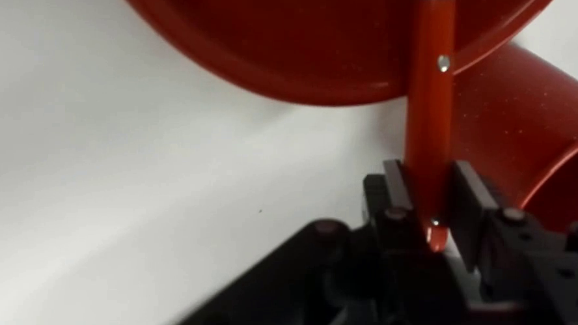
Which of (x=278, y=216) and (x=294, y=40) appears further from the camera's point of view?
(x=278, y=216)

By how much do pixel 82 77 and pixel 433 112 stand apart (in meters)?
0.12

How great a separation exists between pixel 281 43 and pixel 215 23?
0.074ft

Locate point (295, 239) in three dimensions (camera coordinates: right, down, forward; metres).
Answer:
(0.002, 0.019, 0.118)

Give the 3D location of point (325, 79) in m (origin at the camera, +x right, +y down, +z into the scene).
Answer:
(0.011, -0.025, 0.143)

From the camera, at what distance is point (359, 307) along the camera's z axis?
0.12m

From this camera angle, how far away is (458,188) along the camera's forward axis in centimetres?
14.7

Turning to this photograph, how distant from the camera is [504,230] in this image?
118 millimetres

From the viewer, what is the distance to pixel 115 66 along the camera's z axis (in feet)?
0.58

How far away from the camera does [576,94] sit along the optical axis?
18.8 centimetres

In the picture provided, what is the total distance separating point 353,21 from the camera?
0.16 m

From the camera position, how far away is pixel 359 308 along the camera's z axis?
121 mm

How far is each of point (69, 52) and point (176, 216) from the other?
0.294ft

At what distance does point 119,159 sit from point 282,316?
13.0 centimetres

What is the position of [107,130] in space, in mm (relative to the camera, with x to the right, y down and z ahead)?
(-69, -13, 192)

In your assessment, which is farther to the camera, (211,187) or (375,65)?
(211,187)

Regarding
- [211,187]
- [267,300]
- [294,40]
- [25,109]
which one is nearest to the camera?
[267,300]

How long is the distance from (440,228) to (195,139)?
0.11 meters

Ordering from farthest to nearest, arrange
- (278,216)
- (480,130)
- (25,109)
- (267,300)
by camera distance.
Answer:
(278,216) → (480,130) → (25,109) → (267,300)

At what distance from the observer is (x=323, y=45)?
0.15 meters

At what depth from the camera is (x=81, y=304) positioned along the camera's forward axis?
0.24 m

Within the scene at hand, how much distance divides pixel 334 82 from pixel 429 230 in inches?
2.29

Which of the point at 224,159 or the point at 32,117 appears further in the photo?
the point at 224,159
